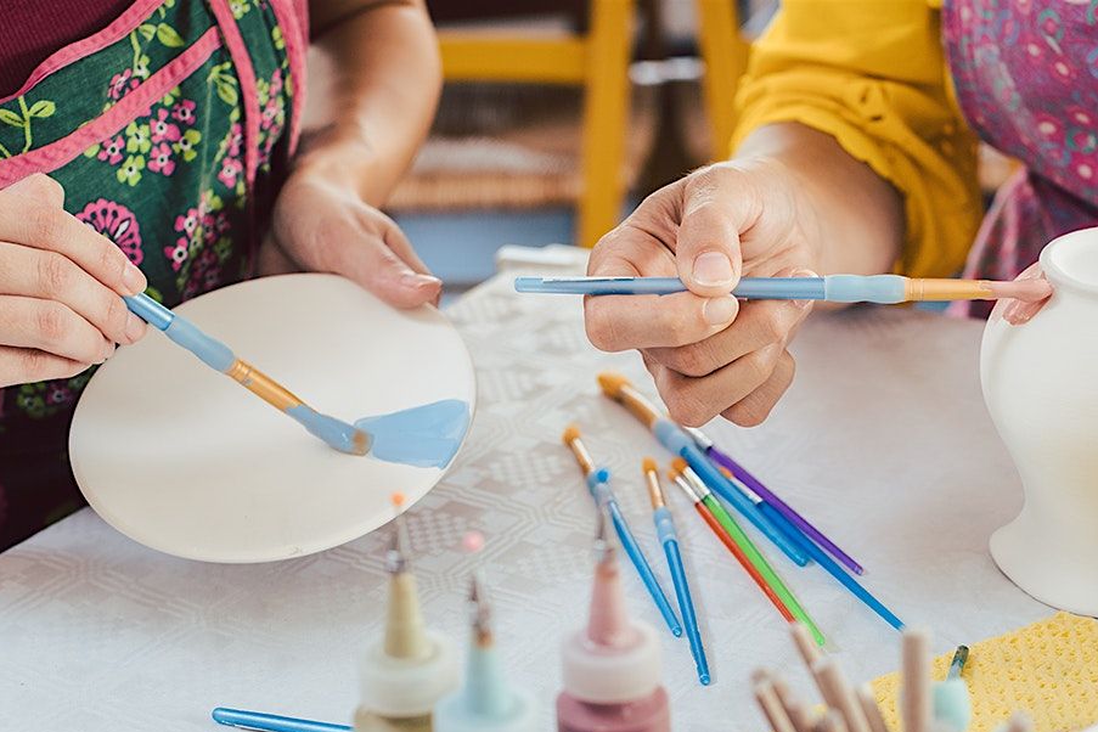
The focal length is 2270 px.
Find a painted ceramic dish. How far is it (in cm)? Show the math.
Position in the image: (241, 444)
Edge pixels: (83, 490), (462, 344)
Span in the image = √((462 − 83)² + (490 − 344)²) = 406 px
Physical span ≈ 17.1 cm
Distance from the camera = focal length × physical span / span in the image = 2270 × 17.1 / 406 = 95.6 cm
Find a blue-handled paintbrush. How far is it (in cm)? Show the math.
Position in the image: (336, 433)
Edge pixels: (123, 299), (455, 454)
Span in the image = √((455 − 123)² + (454 − 299)²) = 366 px
Physical span ≈ 15.1 cm
Distance from the camera = focal length × physical span / span in the image = 2270 × 15.1 / 366 = 93.7 cm
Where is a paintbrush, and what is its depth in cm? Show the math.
Position in the image: (803, 287)
Edge pixels: (513, 283), (1048, 287)
Span in the image = √((1048 − 513)² + (287 − 283)²) = 535 px
Physical span ≈ 20.7 cm
Distance from the camera = focal length × physical span / span in the image = 2270 × 20.7 / 535 = 87.8 cm
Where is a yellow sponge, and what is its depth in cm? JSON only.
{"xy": [1051, 694], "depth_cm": 82.1}
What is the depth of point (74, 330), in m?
0.89
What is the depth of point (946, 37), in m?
1.08
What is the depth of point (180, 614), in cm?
89.8
